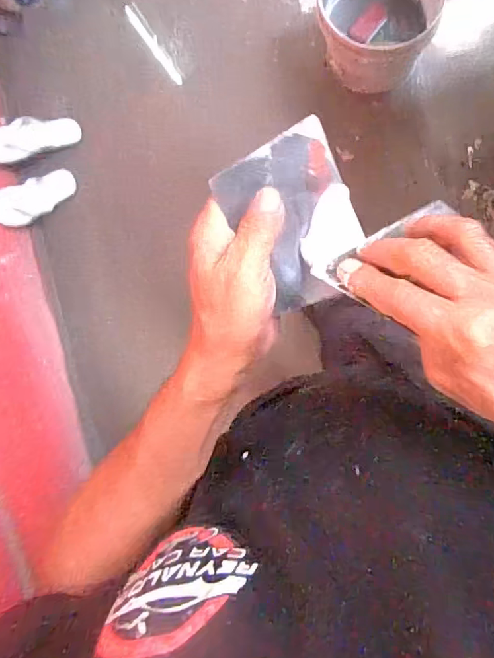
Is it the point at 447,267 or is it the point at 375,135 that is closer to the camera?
the point at 447,267

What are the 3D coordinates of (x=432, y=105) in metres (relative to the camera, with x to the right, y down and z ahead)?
(0.528, -0.643, 1.276)

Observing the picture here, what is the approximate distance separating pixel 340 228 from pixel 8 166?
132.9cm

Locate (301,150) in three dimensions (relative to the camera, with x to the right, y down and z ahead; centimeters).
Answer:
(3.8, -12.5, 32.6)

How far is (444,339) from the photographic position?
9.85 inches

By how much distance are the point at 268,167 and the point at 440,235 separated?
0.123 metres

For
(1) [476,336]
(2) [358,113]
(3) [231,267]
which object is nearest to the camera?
(1) [476,336]

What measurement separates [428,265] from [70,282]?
1460 mm

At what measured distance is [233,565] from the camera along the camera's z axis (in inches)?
11.23

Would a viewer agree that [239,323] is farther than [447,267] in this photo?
Yes

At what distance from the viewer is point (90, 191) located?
5.130ft

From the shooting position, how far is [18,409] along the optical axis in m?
1.345

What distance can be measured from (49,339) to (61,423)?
0.275 m

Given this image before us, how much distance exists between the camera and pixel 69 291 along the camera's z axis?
1580 mm

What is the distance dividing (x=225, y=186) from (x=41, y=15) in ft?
5.258

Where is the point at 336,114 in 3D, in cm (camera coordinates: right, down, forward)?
(26.8, -64.2, 136.3)

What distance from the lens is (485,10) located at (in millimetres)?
1233

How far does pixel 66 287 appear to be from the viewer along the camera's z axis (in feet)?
5.155

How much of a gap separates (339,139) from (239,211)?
3.949ft

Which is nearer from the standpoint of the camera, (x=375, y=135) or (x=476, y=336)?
(x=476, y=336)

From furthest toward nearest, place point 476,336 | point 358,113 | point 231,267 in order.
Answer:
1. point 358,113
2. point 231,267
3. point 476,336

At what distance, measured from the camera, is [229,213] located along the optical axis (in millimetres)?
324

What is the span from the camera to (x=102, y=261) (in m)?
1.647
